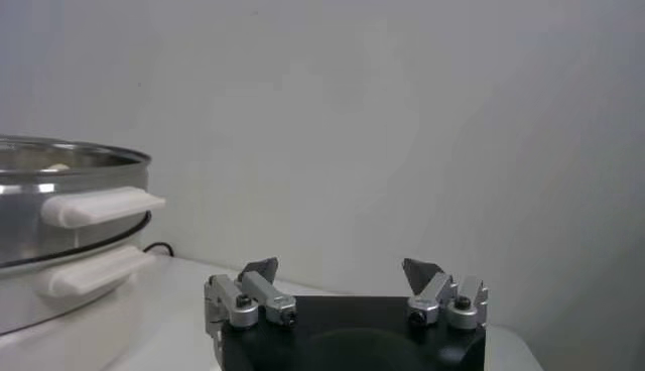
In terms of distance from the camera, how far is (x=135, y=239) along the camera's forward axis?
35.0 cm

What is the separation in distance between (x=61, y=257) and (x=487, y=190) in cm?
52.8

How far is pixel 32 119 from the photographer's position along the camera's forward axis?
678mm

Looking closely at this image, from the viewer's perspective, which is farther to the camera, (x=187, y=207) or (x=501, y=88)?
(x=187, y=207)

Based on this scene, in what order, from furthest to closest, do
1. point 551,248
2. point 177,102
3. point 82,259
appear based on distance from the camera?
point 177,102 → point 551,248 → point 82,259

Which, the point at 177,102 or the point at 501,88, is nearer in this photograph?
the point at 501,88

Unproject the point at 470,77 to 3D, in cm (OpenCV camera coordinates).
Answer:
(21.6, -16.5, 49.3)

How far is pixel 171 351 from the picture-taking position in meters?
0.391

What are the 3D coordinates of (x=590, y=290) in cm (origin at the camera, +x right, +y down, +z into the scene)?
(40.3, 15.9, 50.0)

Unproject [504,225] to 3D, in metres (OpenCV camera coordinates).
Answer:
(0.278, 0.060, 0.512)

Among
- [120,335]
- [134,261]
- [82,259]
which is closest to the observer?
[82,259]

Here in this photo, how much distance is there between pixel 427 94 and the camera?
0.510 metres

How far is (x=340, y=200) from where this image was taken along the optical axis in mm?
565

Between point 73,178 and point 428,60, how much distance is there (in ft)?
1.549

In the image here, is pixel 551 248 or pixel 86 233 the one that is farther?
pixel 551 248

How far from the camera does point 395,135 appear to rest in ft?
1.737

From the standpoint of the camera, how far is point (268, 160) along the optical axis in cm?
58.5

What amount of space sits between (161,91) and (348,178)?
15.19 inches

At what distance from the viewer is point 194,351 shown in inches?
15.59

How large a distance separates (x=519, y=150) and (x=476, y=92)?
109 millimetres

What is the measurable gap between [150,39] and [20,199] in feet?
1.554

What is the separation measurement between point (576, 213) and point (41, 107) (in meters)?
0.995

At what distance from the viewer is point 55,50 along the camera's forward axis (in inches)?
25.51
